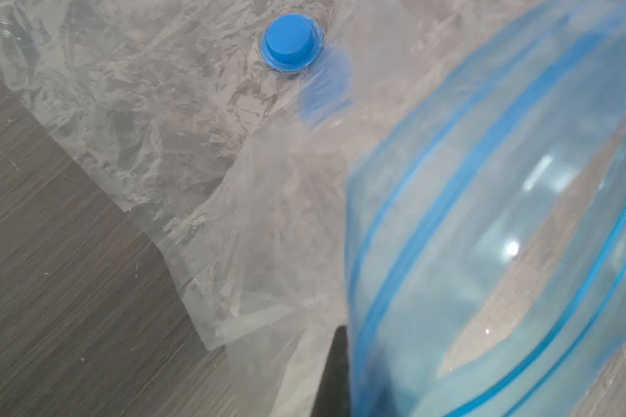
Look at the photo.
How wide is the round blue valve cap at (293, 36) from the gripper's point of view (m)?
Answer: 0.048 m
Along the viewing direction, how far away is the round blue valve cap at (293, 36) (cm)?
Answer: 24.2 cm
